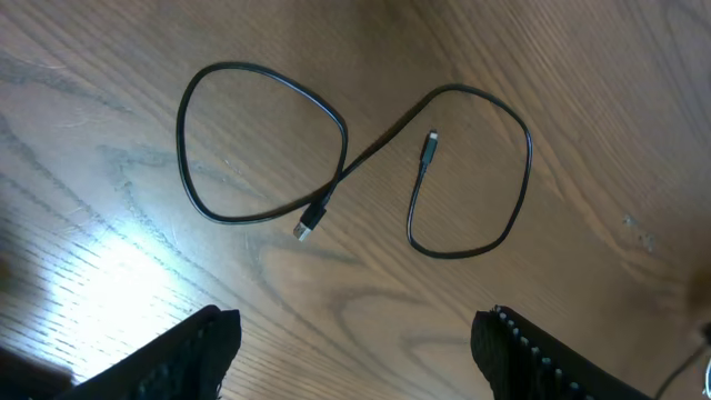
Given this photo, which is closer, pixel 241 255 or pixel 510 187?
pixel 241 255

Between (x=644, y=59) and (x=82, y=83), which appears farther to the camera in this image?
(x=644, y=59)

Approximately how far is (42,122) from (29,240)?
0.081 meters

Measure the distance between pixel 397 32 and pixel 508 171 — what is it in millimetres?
178

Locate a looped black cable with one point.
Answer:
(343,172)

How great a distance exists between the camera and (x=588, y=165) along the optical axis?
0.407 m

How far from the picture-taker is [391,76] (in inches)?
12.06

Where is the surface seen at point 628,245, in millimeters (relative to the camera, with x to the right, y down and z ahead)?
(347, 57, 459)

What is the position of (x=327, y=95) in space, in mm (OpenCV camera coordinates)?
(-25, -85, 291)

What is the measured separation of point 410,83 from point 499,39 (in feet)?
0.334

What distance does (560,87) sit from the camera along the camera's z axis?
371mm

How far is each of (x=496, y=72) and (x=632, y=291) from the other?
0.371 meters

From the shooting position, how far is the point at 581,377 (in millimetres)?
61

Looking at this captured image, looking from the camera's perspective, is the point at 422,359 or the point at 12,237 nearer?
the point at 12,237

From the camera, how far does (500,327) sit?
0.090m

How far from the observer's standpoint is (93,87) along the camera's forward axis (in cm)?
23.7

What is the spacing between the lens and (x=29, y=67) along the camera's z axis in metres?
0.224

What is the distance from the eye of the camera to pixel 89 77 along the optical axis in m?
0.235
